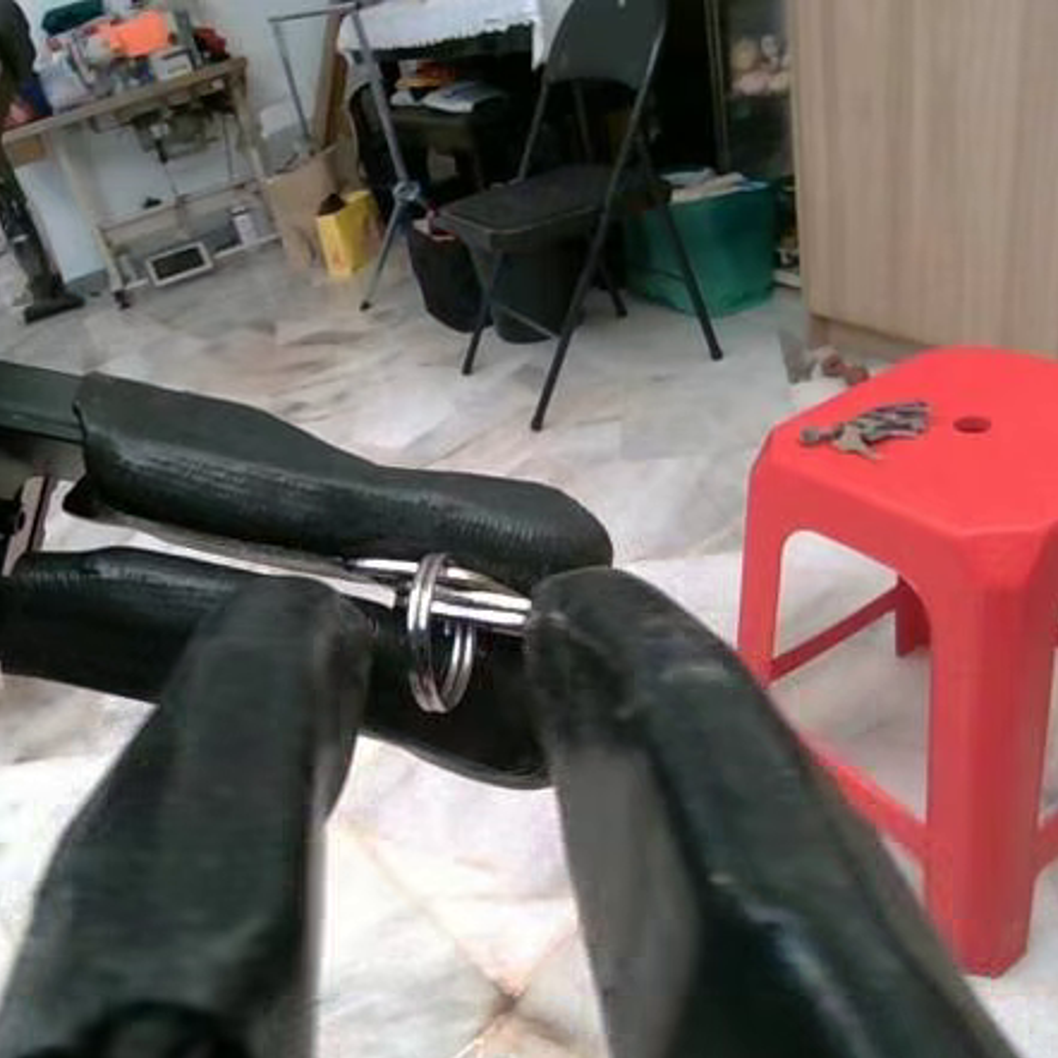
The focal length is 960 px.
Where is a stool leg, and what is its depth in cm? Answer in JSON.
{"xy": [994, 647], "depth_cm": 73.2}
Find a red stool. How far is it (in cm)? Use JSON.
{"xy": [1047, 460], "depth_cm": 74.8}
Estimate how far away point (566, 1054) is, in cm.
91.4
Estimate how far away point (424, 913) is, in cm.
109.2
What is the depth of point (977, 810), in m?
0.80
